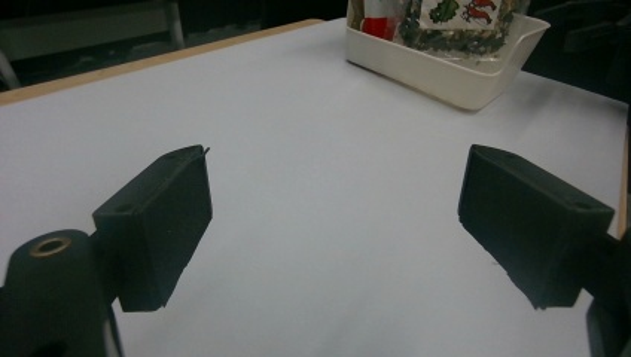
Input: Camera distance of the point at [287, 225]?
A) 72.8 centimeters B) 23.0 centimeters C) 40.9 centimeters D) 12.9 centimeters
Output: B
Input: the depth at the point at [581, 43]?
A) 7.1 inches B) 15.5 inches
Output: B
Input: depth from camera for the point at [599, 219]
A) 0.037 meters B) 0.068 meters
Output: B
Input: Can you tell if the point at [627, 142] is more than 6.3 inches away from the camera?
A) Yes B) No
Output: A
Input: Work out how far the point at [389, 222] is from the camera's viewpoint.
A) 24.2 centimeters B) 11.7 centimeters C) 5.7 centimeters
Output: A
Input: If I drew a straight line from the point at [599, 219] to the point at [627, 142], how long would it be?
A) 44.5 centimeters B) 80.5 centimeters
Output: A
